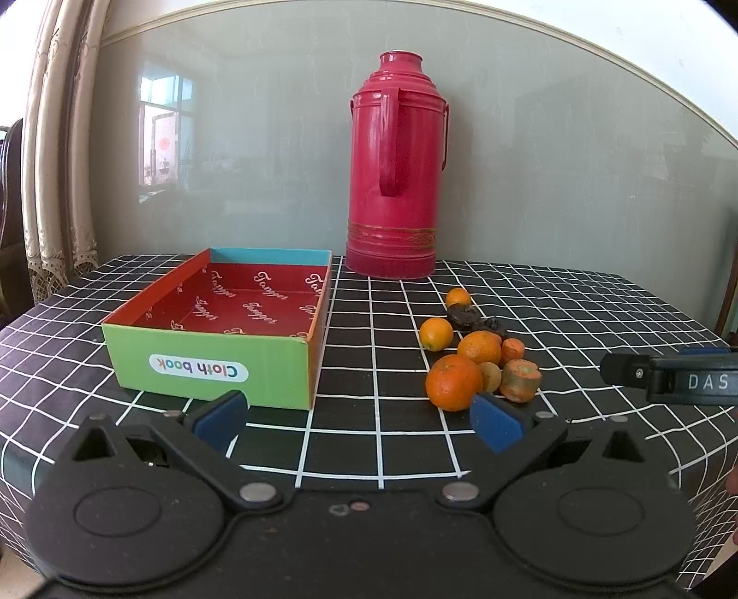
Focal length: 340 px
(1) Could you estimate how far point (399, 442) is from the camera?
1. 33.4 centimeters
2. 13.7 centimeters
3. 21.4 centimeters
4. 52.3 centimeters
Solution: 3.
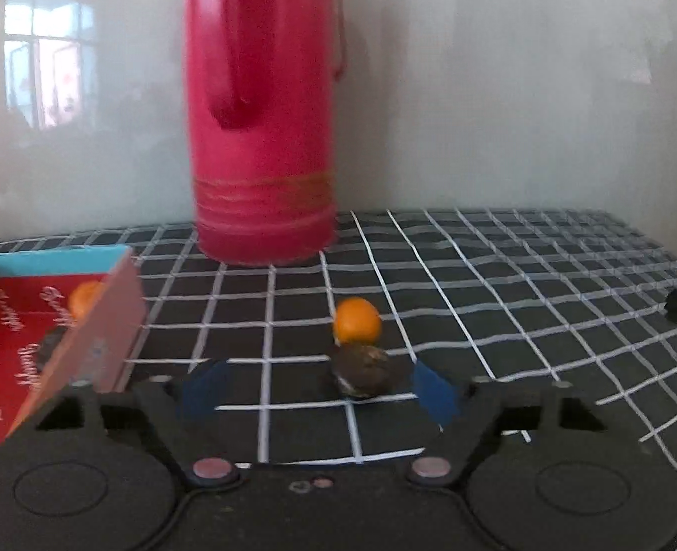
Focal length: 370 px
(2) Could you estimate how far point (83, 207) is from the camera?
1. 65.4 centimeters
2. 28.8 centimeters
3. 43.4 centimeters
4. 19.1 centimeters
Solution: 3.
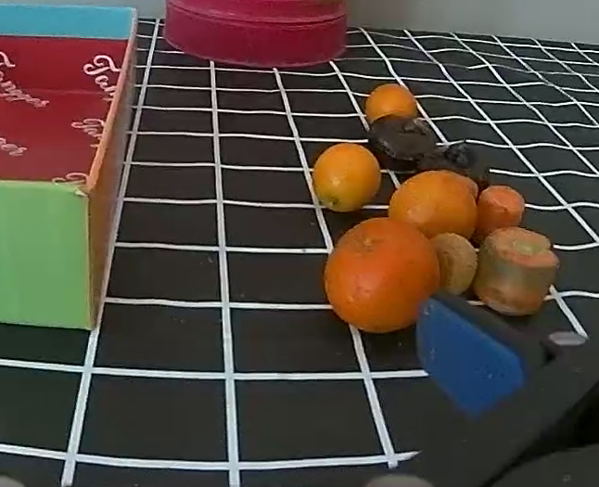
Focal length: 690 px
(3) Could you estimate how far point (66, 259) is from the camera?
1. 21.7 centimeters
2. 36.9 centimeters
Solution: 1.
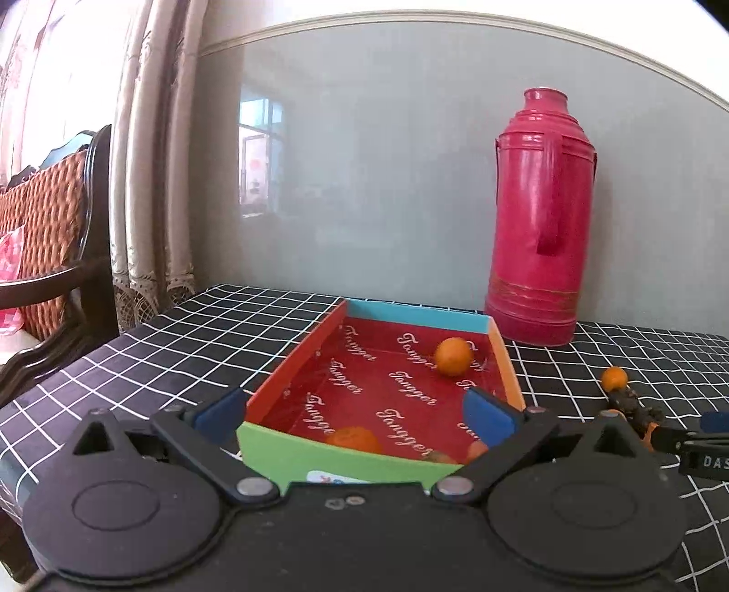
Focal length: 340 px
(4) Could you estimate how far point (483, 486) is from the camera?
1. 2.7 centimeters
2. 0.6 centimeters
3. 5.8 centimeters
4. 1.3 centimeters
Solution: 3.
